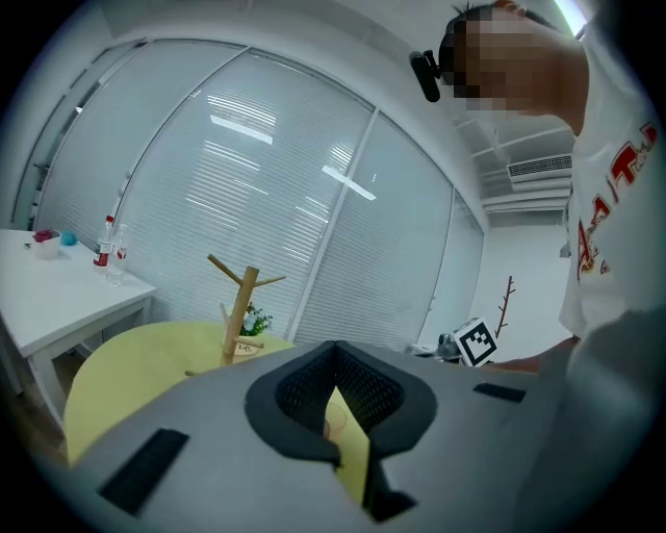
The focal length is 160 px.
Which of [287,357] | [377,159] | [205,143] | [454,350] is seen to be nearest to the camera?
[287,357]

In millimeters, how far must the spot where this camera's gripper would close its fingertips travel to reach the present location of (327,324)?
795

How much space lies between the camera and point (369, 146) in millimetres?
887

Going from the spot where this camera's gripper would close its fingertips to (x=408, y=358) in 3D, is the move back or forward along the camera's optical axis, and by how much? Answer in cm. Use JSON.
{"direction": "back", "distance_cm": 2.9}

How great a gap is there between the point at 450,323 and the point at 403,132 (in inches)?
75.75

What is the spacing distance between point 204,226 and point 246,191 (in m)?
0.251

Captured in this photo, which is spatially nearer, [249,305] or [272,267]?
[249,305]

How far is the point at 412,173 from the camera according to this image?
105.1 centimetres

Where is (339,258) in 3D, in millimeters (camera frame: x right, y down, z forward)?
(39, -36, 854)

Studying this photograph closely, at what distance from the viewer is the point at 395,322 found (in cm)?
106.7

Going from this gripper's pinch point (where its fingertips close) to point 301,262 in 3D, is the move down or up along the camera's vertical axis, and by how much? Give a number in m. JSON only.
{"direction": "up", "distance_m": 0.065}

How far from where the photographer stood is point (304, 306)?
77.9 cm

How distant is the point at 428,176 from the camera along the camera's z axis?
1.130 m

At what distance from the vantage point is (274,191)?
2.278 ft

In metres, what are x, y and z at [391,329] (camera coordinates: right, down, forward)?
(0.431, 0.468, 1.056)

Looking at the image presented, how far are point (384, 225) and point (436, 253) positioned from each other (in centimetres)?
63.7

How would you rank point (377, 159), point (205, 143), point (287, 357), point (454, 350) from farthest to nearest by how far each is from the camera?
point (377, 159) > point (205, 143) > point (454, 350) > point (287, 357)

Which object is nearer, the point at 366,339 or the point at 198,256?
the point at 198,256

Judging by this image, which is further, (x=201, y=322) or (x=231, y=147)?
(x=231, y=147)

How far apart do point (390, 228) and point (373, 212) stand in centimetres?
16.8

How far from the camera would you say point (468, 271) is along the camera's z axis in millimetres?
1548

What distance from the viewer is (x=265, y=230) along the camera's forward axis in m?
0.698

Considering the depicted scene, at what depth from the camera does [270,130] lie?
25.35 inches

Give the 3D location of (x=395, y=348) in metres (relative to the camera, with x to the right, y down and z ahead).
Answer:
(0.496, 0.651, 1.099)

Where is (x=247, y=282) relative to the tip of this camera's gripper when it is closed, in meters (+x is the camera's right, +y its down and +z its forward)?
(-0.141, -0.026, 0.116)

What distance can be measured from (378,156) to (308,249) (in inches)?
31.24

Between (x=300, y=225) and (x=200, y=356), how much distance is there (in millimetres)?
673
